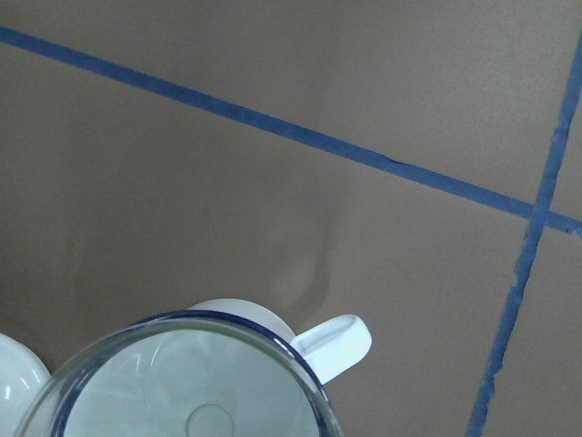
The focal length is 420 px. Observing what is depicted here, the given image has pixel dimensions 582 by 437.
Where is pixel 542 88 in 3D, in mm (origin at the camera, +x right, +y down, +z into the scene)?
(159, -83, 266)

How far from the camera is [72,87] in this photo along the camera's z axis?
0.859 feet

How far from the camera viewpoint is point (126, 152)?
261 mm

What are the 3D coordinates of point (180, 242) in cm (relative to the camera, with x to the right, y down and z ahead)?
(-6.8, 1.4, 25.8)

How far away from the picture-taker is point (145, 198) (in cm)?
26.0

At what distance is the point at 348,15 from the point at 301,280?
169 mm

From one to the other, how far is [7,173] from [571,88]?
357 millimetres

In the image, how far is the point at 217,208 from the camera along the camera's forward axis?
26.0 centimetres

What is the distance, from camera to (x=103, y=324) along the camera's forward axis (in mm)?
255

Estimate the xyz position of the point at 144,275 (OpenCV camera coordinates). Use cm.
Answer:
(-8.9, 3.4, 25.7)

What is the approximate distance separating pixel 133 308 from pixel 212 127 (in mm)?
121

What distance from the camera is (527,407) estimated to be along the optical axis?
0.256 metres

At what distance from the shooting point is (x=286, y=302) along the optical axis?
0.257 meters

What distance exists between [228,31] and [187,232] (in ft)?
0.422

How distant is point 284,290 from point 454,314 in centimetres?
10.5

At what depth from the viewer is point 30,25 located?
26.3cm

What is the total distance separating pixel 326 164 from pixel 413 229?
2.65 inches

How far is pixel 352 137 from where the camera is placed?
26.3 centimetres
